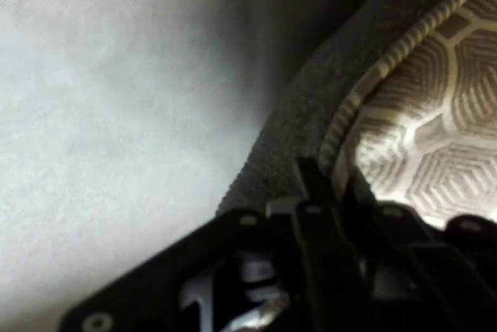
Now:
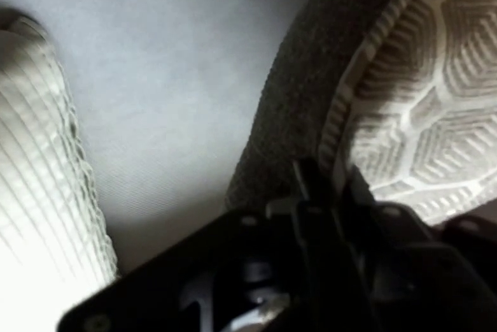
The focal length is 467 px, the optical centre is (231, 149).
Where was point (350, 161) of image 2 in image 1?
moved
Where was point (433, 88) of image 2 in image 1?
moved
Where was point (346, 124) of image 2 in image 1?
moved
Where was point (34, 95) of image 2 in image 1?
out of view
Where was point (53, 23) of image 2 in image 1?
out of view
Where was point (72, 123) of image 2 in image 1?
out of view
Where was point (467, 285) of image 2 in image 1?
on the gripper
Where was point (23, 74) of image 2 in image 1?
out of view
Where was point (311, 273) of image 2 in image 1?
on the gripper
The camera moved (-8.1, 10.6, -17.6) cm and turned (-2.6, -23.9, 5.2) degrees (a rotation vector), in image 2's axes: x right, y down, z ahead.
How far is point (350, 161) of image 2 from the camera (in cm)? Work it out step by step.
Match in image 1: it moved, so can't triangulate
Depth ~ 15.9 cm
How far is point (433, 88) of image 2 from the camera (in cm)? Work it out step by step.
Match in image 1: it moved, so can't triangulate
Depth ~ 17.1 cm
